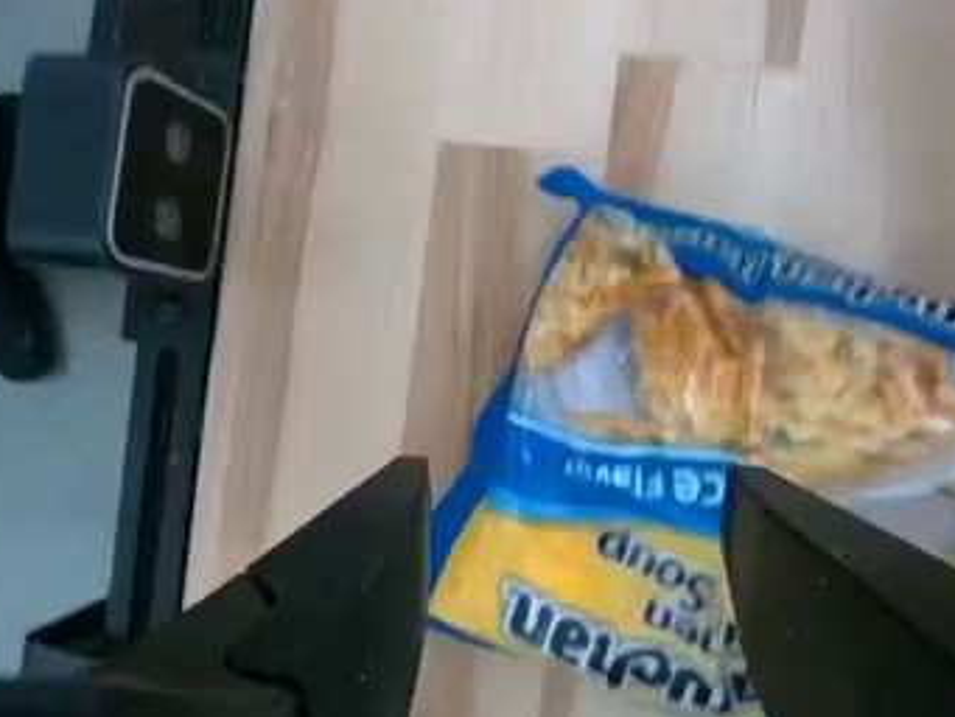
side shift to align with the blue ramen packet - 3.5 centimeters right.
axial distance tip to the blue ramen packet - 7.7 centimeters.
